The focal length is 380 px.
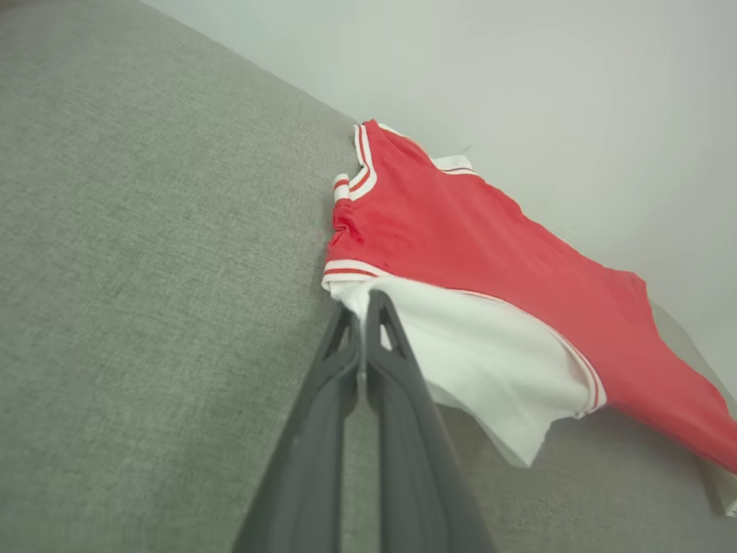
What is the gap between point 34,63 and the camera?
0.20m

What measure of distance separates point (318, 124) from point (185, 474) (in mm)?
297

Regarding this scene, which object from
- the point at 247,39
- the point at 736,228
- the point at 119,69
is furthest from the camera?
the point at 736,228

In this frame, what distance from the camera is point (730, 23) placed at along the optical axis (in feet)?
1.62

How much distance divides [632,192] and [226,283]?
0.73 m

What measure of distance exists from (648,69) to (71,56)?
2.245 feet

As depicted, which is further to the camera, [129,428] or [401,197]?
[401,197]

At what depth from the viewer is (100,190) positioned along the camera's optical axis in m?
0.17

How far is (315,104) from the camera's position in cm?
37.6

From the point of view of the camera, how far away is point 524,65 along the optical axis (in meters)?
0.54

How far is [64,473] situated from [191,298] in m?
0.08

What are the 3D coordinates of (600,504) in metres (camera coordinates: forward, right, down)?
(0.210, 0.137, 0.134)

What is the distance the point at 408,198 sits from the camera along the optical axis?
0.988 feet

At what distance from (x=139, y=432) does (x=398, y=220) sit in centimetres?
19.7

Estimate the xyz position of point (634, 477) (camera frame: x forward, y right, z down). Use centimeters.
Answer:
(24.0, 17.9, 13.5)

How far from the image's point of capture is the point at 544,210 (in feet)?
2.22

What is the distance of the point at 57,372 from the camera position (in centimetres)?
12.2

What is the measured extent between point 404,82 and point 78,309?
1.755ft

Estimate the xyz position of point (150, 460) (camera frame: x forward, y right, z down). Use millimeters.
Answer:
(122, -75, 64)

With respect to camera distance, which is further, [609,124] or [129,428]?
[609,124]

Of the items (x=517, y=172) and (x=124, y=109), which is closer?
(x=124, y=109)

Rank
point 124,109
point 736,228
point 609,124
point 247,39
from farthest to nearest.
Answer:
point 736,228 > point 609,124 > point 247,39 > point 124,109

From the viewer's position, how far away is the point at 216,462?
13.1 cm
